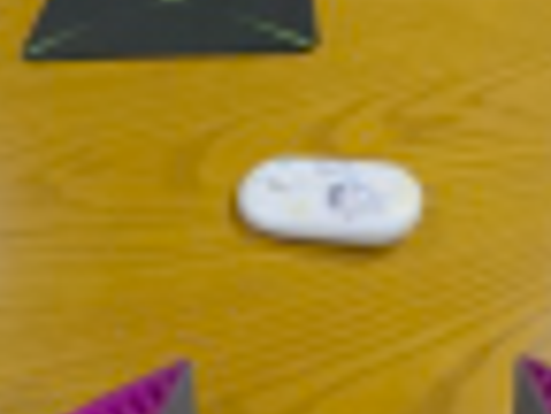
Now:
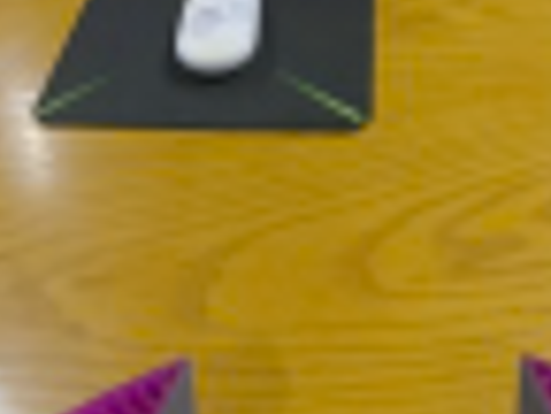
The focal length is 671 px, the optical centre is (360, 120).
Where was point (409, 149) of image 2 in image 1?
[353, 63]
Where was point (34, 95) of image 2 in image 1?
[17, 42]
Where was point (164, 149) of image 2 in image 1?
[143, 72]
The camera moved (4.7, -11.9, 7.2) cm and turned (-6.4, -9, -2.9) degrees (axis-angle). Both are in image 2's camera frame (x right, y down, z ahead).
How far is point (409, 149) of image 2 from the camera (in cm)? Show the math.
In image 1: (353, 63)
Lens distortion: small
Corrected for the turn = (353, 63) rotated by (6.4, 9, 2.9) degrees = (465, -12)
Disparity in y = -12 − 149 = -161 px
Pixels from centre = -12 − 120 = -132 px
Depth = (focal length × move down − pixels from centre × move ahead) / disparity = (671 × (-11.9) − (-132) × 7.2) / (-161) = (-7984.9 − (-950.4)) / (-161) = -7034.5 / (-161) = 43.7 cm
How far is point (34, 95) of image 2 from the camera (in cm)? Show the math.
In image 1: (17, 42)
Lens distortion: too large to triangulate
Depth by eye ≈ 47.3 cm
